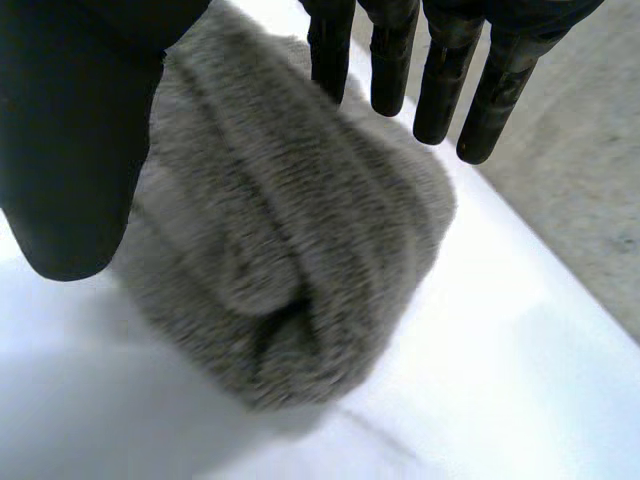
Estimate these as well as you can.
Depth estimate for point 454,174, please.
51.3 cm
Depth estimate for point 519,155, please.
58.8 cm
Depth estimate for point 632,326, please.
50.1 cm
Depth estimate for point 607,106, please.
51.3 cm
